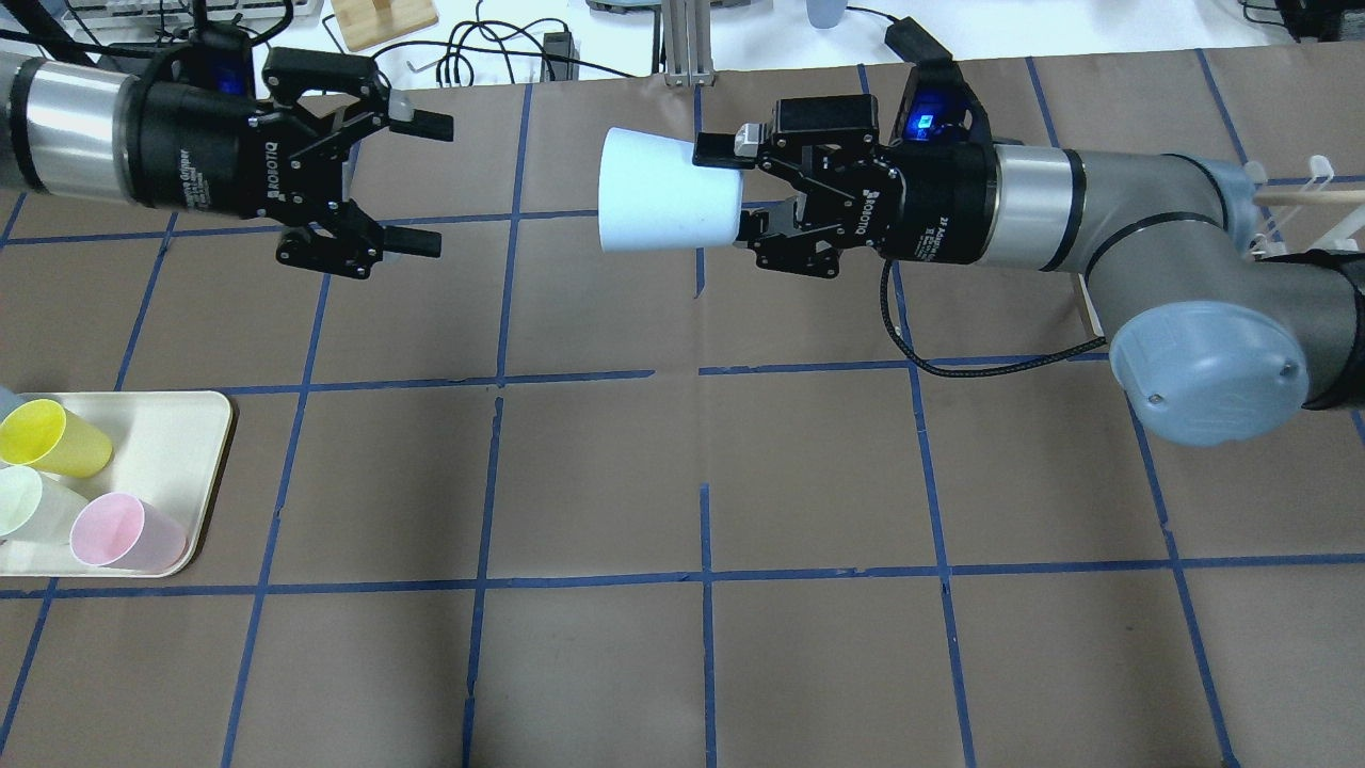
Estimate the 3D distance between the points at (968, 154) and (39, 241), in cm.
121.2
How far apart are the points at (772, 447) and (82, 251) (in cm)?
96.2
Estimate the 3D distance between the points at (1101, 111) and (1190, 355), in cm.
80.3
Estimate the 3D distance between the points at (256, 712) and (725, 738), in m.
0.475
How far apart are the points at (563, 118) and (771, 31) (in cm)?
40.4
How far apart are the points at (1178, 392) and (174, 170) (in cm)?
54.6
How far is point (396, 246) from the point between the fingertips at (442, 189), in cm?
5.3
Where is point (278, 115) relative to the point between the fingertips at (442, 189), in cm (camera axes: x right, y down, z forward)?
-7.3, -2.5, -6.7
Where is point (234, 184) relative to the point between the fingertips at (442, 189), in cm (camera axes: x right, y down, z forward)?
-9.9, 1.5, -6.8
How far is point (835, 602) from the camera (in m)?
0.768
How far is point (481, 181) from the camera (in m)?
1.025
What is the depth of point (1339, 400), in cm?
38.3
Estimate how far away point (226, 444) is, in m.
0.876
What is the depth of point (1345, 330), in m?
0.362
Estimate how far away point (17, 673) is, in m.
0.780
